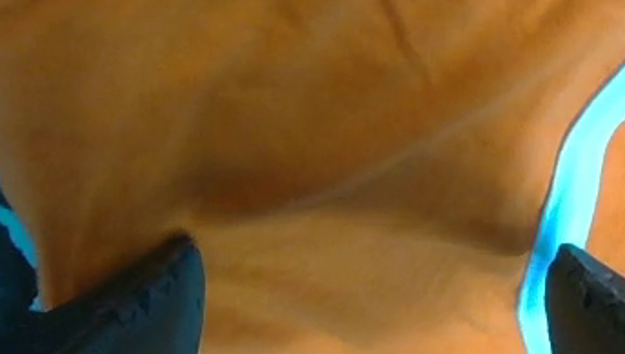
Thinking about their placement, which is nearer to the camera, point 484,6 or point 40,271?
point 484,6

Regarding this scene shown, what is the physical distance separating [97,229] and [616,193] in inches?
3.87

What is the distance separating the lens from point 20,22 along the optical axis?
106mm

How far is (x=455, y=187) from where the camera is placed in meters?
0.140

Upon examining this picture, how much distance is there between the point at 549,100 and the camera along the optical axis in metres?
0.131

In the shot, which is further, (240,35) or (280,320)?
(280,320)

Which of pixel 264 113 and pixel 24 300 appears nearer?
pixel 264 113

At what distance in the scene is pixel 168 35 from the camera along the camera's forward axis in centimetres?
11.2

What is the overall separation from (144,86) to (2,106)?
0.019 meters

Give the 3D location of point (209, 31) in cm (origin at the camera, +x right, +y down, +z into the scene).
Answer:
(-1.4, -2.1, 11.4)

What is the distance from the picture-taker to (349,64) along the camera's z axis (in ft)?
0.397

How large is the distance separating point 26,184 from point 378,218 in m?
0.059

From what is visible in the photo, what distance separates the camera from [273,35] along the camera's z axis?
116mm

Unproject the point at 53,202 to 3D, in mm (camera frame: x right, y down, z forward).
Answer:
(-40, 4, 126)

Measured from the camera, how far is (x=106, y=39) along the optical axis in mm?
110

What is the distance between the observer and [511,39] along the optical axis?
0.397ft

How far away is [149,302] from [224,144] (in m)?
0.027

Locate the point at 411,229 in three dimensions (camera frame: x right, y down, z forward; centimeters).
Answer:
(1.9, 1.0, 14.7)

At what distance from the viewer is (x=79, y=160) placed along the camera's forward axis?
0.399ft

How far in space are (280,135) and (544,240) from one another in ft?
0.201

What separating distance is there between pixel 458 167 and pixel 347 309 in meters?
0.040
